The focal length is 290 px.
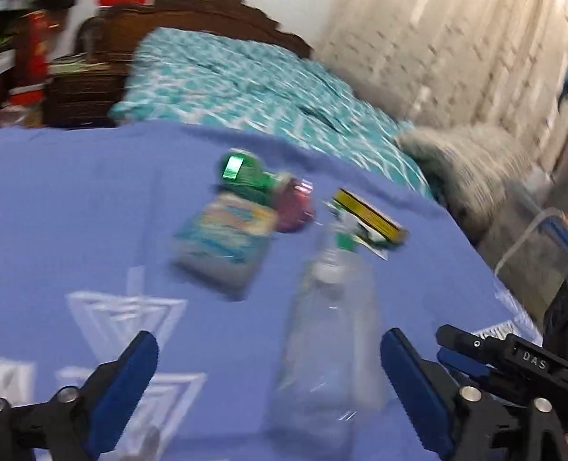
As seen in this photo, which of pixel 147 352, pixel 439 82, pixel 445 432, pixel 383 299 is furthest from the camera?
pixel 439 82

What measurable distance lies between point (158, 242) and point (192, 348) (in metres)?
0.115

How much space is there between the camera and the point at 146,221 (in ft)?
0.907

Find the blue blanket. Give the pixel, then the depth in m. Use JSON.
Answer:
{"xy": [40, 232], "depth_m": 0.208}

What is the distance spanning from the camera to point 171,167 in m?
0.391

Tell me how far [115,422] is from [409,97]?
192.0 centimetres

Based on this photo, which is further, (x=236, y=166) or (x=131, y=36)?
(x=131, y=36)

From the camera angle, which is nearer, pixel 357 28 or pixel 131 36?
pixel 131 36

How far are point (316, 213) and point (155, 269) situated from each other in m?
0.263

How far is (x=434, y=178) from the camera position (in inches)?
34.91

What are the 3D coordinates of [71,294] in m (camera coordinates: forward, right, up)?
(0.176, -0.161, -0.045)

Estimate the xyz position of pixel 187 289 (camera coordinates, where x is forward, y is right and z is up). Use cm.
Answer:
(22.6, -7.8, -4.7)

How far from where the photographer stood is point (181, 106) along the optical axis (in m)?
0.617

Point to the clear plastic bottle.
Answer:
(326, 341)

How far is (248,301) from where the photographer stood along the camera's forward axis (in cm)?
24.1

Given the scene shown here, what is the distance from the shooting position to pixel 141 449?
11.6cm

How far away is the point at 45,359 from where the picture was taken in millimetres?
128

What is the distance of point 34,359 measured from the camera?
0.124 meters

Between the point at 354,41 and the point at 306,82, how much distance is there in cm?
65.3
